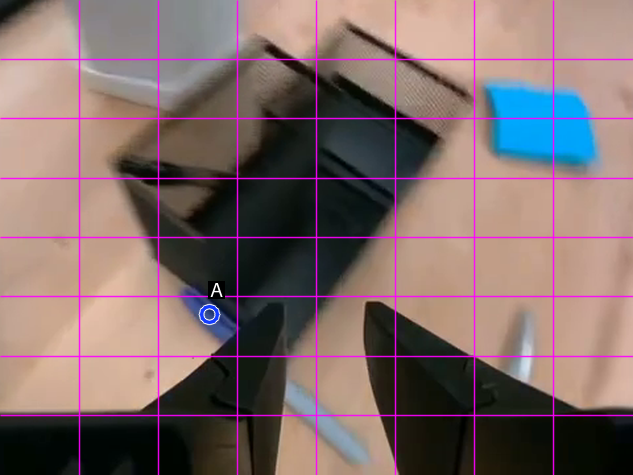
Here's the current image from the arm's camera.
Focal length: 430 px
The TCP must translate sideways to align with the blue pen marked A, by 53 millimetres to the left.
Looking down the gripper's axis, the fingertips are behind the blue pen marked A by 121 millimetres.
